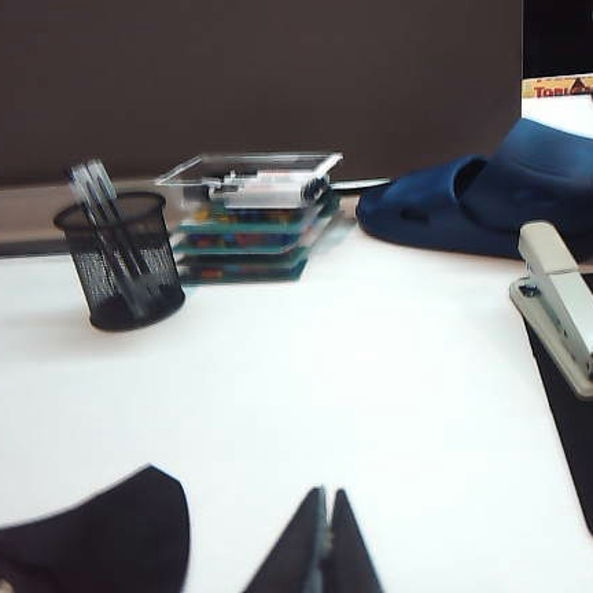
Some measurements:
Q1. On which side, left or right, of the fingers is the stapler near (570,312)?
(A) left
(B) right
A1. B

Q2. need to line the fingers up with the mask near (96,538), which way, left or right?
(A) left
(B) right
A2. A

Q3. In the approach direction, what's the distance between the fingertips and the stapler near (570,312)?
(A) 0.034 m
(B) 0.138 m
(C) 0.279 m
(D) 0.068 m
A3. C

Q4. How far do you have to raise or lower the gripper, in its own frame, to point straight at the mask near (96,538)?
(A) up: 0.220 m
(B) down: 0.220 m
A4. B

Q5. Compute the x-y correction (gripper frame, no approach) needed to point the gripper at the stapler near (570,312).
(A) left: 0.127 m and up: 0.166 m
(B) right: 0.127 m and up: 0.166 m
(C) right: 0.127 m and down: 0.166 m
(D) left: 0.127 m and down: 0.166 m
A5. C

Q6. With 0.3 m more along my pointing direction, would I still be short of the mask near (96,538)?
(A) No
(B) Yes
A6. A

